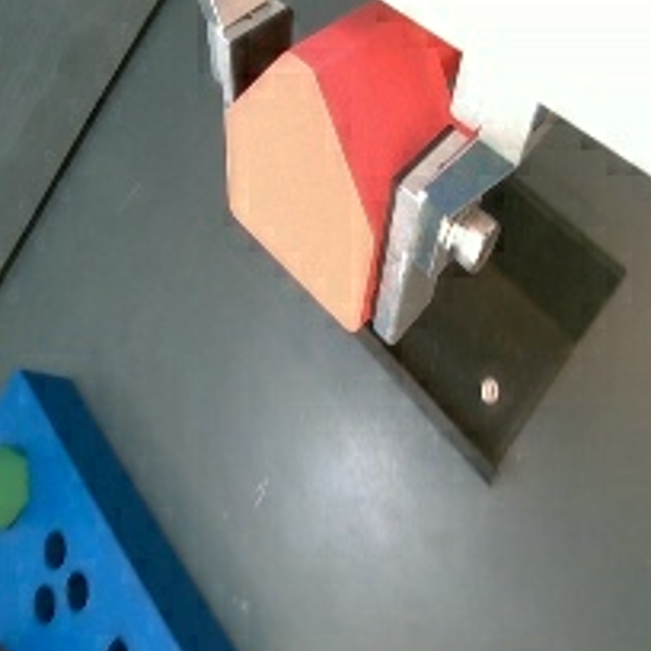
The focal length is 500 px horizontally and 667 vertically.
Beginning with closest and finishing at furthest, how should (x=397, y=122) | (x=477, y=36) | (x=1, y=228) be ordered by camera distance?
(x=477, y=36) < (x=397, y=122) < (x=1, y=228)

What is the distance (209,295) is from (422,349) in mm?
156

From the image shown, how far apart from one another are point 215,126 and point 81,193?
0.128m

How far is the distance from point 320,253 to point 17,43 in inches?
14.60

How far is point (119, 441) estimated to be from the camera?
0.365m

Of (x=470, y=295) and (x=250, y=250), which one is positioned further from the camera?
(x=250, y=250)

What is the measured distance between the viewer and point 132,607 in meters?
0.290

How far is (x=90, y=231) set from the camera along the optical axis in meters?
0.400

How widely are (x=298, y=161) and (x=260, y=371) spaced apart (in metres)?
0.224

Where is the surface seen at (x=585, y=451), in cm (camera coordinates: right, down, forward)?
(14.3, 5.2, 28.5)

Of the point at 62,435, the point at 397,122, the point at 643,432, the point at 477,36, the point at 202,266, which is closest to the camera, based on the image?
the point at 477,36

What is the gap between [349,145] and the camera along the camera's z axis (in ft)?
0.393

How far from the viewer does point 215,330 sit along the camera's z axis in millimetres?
356

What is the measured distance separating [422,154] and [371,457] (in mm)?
218

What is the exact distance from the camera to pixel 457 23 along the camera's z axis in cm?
7.9

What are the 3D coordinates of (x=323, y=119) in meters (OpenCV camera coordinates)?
(-0.001, -0.037, 0.119)

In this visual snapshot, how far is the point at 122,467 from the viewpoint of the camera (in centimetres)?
36.0

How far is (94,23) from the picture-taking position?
39.1cm

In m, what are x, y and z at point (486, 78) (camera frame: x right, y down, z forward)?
(0.031, -0.036, 0.099)

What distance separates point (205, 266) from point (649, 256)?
0.280 m

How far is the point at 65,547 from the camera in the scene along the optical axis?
32.8 cm

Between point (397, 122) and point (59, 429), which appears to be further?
point (59, 429)
